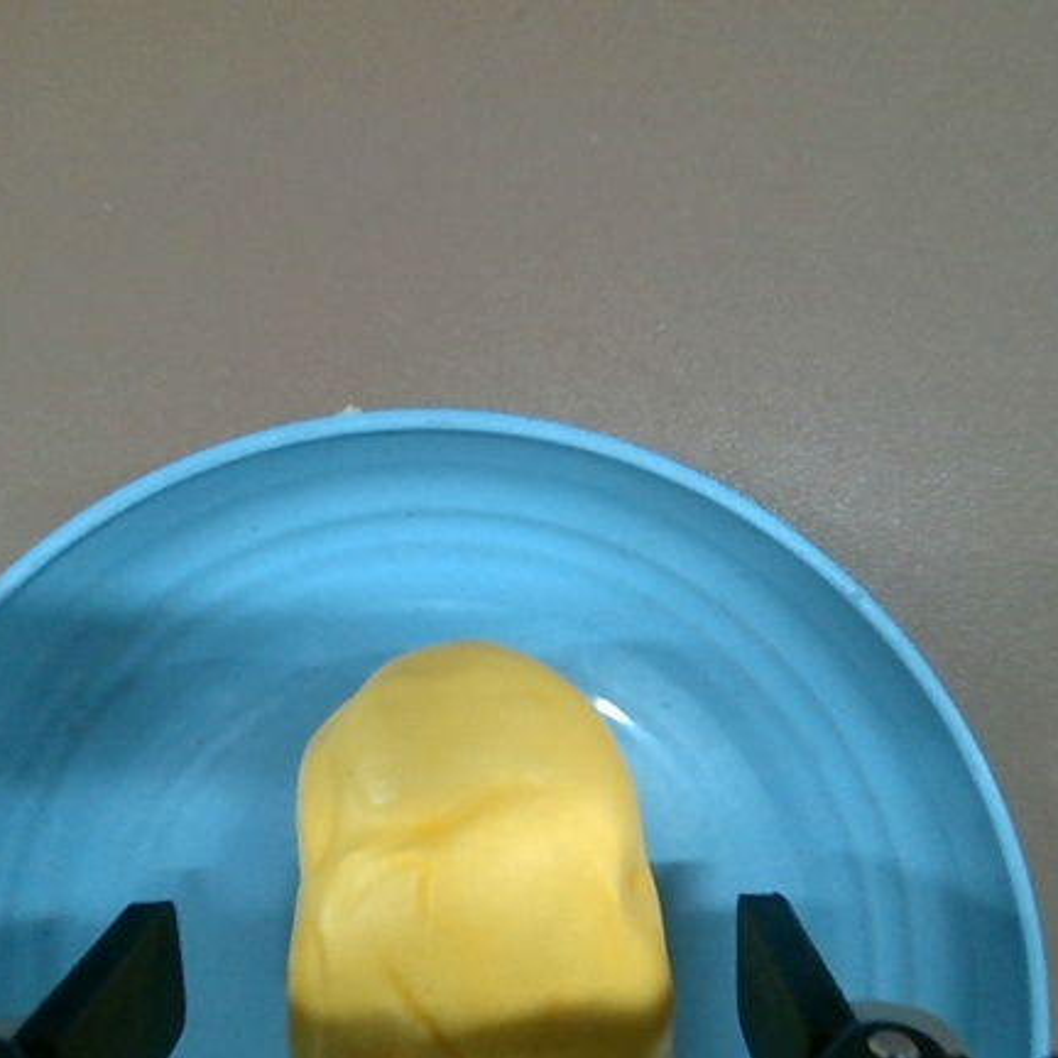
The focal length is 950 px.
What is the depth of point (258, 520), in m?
0.157
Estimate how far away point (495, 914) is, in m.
0.116
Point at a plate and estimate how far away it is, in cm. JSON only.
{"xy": [104, 662], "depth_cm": 15.8}
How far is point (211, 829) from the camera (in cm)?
16.3
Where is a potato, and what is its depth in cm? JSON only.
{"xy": [478, 902], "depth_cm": 11.6}
